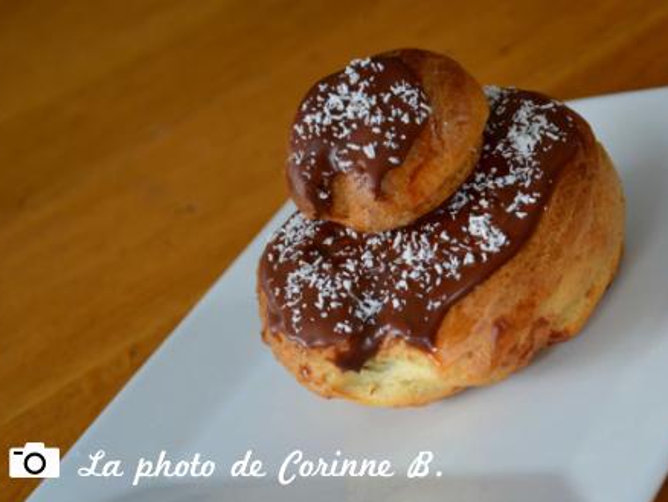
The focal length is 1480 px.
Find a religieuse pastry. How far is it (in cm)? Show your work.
Position in the image: (435, 231)
Edges: (270, 347), (587, 124)
Apparent size = √((587 - 270)² + (347 - 124)²) = 388 px
Real size ≈ 8.4 cm
Distance = focal length × real size / apparent size = 1480 × 8.4 / 388 = 32.0 cm
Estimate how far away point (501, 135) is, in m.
0.332
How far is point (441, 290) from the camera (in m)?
0.315
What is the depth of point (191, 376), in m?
0.375
